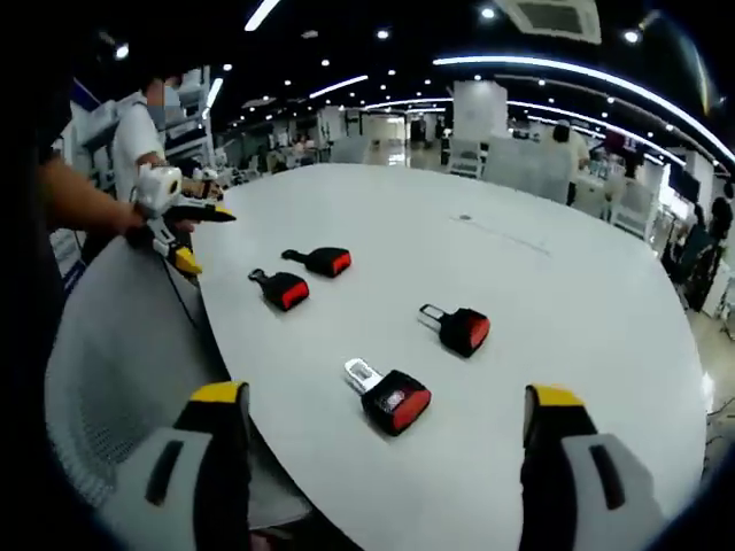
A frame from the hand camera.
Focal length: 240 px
Which one is farther, camera-wise: the point at (x=241, y=276) or the point at (x=337, y=183)?
[A] the point at (x=241, y=276)
[B] the point at (x=337, y=183)
Answer:
B
Which lies at the greater depth: the point at (x=256, y=199) or the point at (x=471, y=456)?
[A] the point at (x=471, y=456)
[B] the point at (x=256, y=199)
Answer:
B
the point at (x=168, y=239) vs the point at (x=272, y=134), which is further away
[A] the point at (x=272, y=134)
[B] the point at (x=168, y=239)
Answer:
A
At what distance from the camera does the point at (x=578, y=315) appear?
[A] 6.3 cm
[B] 13.6 cm
[C] 62.2 cm
[D] 29.0 cm
Answer:
D
Estimate, in the real 3D scene, the distance from the point at (x=578, y=315) to the point at (x=272, y=134).
[A] 182.6 cm
[B] 740.1 cm
[C] 90.7 cm
[D] 367.6 cm
Answer:
B
how far apart the point at (x=256, y=199) and the point at (x=337, y=183)
[A] 38.8 cm
[B] 22.1 cm
Answer:
A
how far is the point at (x=471, y=456) from the point at (x=241, y=276) in real life
[A] 21.9 cm
[B] 46.2 cm
Answer:
B
